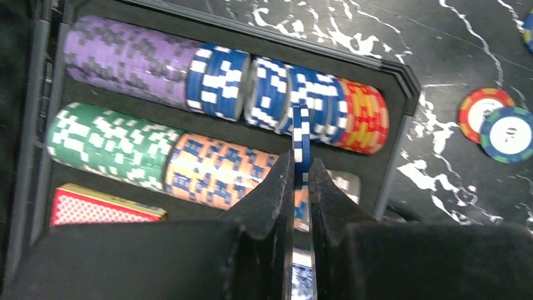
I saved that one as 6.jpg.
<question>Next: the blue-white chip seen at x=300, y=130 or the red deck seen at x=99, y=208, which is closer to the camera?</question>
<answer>blue-white chip</answer>
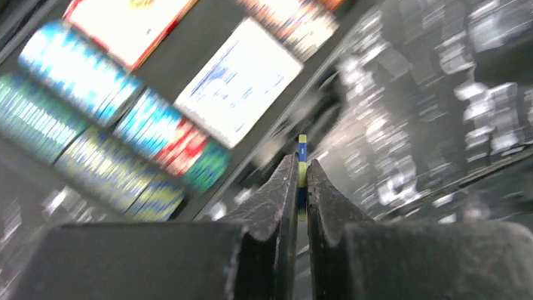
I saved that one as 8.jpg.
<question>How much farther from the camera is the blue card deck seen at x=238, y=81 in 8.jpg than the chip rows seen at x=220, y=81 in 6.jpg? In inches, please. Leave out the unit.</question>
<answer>5</answer>
